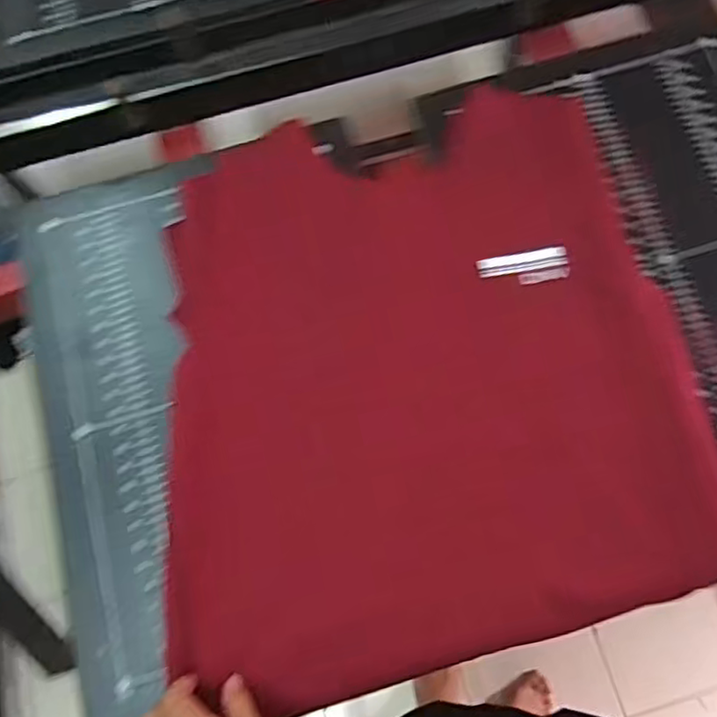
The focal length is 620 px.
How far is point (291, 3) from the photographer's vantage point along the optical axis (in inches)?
33.55

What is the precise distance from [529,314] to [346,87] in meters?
0.40

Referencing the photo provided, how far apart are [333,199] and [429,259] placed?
131mm

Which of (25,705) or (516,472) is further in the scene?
(25,705)

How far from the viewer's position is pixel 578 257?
0.64 meters

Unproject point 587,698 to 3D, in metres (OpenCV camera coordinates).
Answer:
(0.501, 0.745, 1.259)

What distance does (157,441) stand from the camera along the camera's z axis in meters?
0.66

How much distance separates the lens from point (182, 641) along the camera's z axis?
1.786 ft

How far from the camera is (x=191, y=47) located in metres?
0.81

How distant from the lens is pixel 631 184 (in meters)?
0.69

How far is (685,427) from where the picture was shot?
56.5 centimetres

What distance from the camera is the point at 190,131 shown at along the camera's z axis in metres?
0.81

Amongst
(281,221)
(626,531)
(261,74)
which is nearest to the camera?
(626,531)

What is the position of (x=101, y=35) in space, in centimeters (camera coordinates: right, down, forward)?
(-31.6, -39.9, 83.9)

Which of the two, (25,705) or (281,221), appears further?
(25,705)

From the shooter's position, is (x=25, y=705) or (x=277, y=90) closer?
(x=277, y=90)

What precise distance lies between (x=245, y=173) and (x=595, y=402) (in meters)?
0.46

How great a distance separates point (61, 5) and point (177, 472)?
65.5 cm

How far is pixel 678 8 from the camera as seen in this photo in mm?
906

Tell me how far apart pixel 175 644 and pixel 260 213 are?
45.0 cm

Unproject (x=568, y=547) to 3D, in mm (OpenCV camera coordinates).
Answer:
(212, 191, 593)

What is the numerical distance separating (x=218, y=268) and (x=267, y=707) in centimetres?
44.2

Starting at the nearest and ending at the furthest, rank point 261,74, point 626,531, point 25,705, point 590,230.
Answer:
point 626,531 < point 590,230 < point 261,74 < point 25,705
